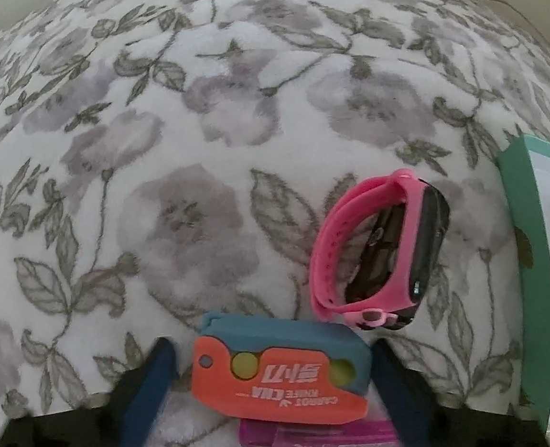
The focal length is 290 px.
the magenta packet located at x=314, y=435 camera distance: 93mm
the floral blanket located at x=185, y=136 camera depth: 153mm
Euclidean the carrot knife located at x=281, y=377–pixel x=65, y=61: 302mm
the pink watch located at x=381, y=256 depth (from camera): 112mm
